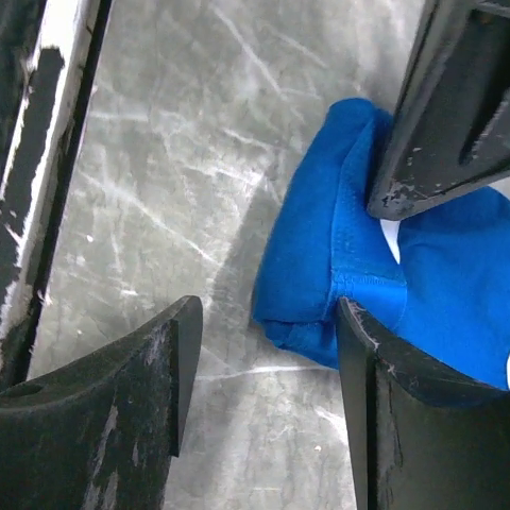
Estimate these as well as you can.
In the left-right direction, the blue cloth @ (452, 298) is displaced from the claw by 7.4 cm right.
